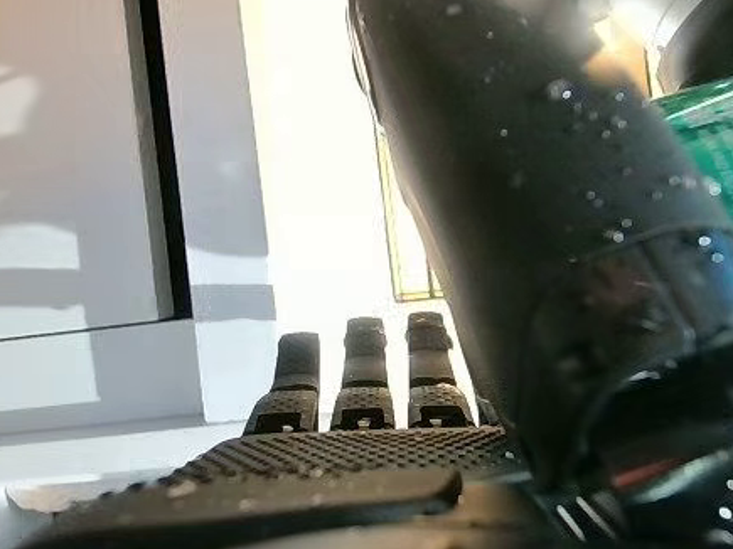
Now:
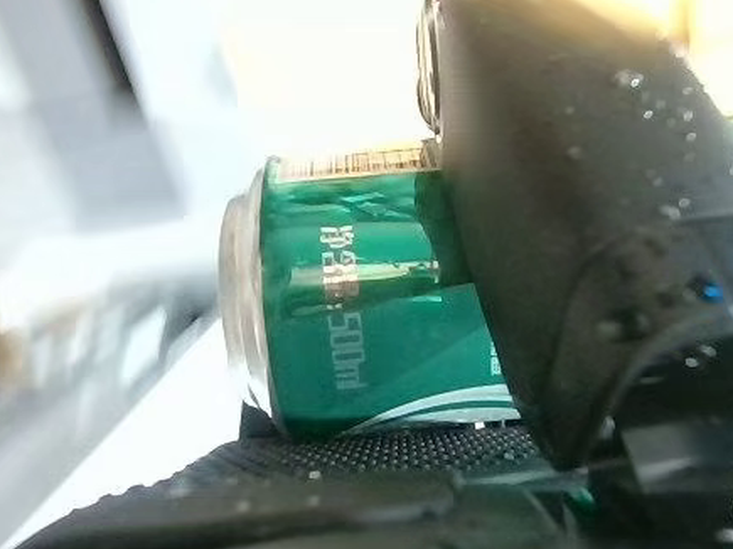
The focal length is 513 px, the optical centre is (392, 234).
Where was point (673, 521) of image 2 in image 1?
on the gripper
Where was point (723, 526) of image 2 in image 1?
on the gripper
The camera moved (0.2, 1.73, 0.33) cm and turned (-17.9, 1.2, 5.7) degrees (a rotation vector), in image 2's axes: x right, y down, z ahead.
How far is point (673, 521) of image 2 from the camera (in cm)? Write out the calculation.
In image 1: it moves with the camera, so can't triangulate
Depth by eye: about 4.8 cm
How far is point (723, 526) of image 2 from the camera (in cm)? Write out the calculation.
In image 1: it moves with the camera, so can't triangulate
Depth by eye: about 4.8 cm
